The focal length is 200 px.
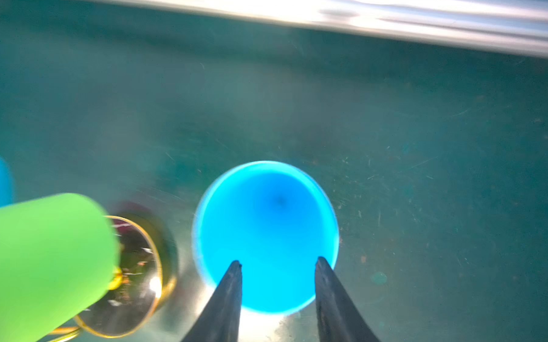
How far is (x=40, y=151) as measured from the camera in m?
0.337

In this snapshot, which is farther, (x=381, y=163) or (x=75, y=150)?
(x=75, y=150)

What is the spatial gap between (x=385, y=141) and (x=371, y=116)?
35 millimetres

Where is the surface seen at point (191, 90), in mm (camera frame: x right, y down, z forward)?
(-124, -114, 298)

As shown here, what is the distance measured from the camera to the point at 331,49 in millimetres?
270

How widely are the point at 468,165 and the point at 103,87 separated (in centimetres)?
53.0

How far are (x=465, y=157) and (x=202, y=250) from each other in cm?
31.5

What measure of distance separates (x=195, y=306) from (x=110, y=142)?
0.265 metres

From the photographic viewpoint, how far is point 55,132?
1.088ft

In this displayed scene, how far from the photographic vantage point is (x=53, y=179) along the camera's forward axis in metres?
0.334

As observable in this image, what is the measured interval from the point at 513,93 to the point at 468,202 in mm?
137

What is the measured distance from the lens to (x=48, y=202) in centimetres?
14.5

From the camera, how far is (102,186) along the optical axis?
1.056 feet

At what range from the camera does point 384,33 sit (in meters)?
0.208

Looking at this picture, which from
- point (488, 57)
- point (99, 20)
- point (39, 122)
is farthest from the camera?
point (39, 122)

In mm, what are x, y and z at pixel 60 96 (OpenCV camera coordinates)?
(-352, -116, 329)

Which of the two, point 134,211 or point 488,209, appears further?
point 134,211

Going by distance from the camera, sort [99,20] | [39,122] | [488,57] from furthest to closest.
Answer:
[39,122]
[99,20]
[488,57]

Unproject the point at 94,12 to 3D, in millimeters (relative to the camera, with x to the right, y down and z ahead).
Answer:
(-296, -243, 316)

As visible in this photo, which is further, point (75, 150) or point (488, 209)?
point (75, 150)

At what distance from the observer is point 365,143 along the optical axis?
27.0cm

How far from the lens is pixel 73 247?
0.134 m

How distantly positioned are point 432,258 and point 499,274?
0.073 meters
